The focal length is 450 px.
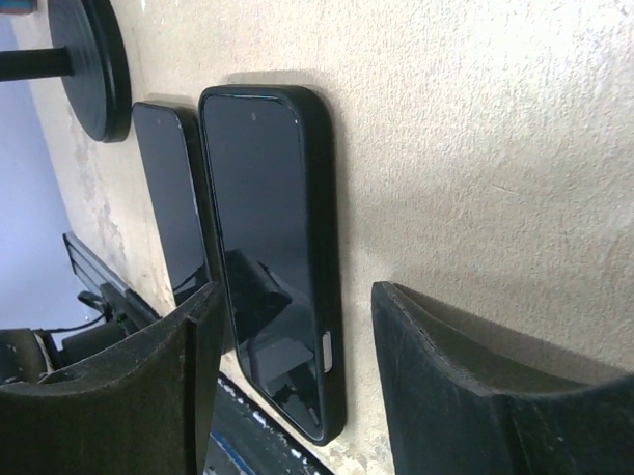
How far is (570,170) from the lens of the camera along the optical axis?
96mm

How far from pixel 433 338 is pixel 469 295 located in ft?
0.114

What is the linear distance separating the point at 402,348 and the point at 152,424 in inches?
2.23

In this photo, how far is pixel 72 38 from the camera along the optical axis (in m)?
0.280

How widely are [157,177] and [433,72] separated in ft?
0.618

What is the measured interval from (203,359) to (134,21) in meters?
0.210

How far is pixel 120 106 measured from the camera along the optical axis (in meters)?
0.281

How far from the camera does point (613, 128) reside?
0.087 metres

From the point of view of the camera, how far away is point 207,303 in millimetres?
120

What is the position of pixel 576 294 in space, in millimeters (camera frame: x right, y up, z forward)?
(58, -13, 102)

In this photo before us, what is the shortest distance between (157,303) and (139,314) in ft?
0.168

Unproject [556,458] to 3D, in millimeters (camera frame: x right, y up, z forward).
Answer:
(26, -24, 48)

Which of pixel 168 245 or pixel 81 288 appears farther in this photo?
pixel 81 288

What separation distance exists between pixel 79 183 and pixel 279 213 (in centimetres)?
39.1

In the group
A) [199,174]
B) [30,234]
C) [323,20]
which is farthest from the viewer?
[30,234]

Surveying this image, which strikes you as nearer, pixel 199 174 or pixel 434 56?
pixel 434 56

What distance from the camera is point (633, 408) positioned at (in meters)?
0.037

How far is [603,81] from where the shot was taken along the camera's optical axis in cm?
8.6

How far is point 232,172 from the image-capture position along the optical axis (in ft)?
0.620

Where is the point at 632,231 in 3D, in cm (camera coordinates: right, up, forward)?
(6.2, 0.1, 9.0)

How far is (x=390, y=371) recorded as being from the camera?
118mm

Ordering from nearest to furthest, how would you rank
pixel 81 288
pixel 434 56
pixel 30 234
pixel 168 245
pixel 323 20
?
pixel 434 56 → pixel 323 20 → pixel 168 245 → pixel 30 234 → pixel 81 288

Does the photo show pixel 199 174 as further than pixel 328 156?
Yes
